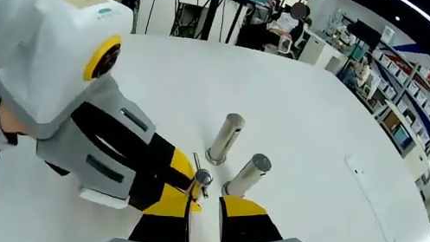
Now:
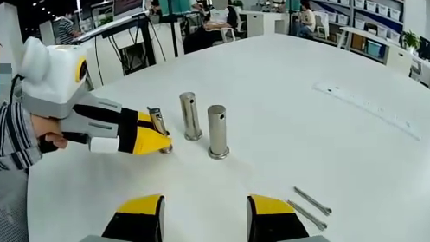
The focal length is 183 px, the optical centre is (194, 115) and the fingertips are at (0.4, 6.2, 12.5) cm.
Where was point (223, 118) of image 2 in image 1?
[262, 175]
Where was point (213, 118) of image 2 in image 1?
[254, 171]
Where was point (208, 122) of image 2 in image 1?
[245, 167]
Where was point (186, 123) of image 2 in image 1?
[217, 143]
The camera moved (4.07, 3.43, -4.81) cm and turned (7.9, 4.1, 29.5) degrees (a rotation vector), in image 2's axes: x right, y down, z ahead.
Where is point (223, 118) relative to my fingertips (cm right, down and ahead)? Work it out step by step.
Same point in image 1: (262, 175)
Lens distortion: too large to triangulate
Depth ~ 19.1 cm
Right of the camera = (x - centre x) * depth / focal length = (223 - 194) * 19.1 / 183 = 3.0 cm
Down from the camera = (y - centre y) * depth / focal length = (118 - 115) * 19.1 / 183 = 0.3 cm
From the fingertips = (right, down, depth) - fingertips = (3.0, 0.3, 19.1) - (0.4, 6.2, 12.5) = (2.6, -5.9, 6.6) cm
Would closing now pinch that exact spot? no
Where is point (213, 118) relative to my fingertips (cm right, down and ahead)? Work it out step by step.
Same point in image 1: (254, 171)
Lens distortion: small
With the camera's turn undone = (254, 171) rotated by (-7.9, -4.1, -29.5) degrees = (269, 162)
Disparity in x = 269 - 213 = 56 px
Pixels from centre = 269 - 194 = 75 px
Depth = (focal length * move right - pixels from centre * move ahead) / disparity = (183 * 4.07 - 75 * (-4.81)) / 56 = (744.81 - (-360.75)) / 56 = 1105.56 / 56 = 19.7 cm
Right of the camera = (x - centre x) * depth / focal length = (213 - 194) * 19.7 / 183 = 2.0 cm
Down from the camera = (y - centre y) * depth / focal length = (118 - 115) * 19.7 / 183 = 0.3 cm
From the fingertips = (right, down, depth) - fingertips = (2.0, 0.3, 19.7) - (0.4, 6.2, 12.5) = (1.6, -5.9, 7.2) cm
Would closing now pinch that exact spot? no
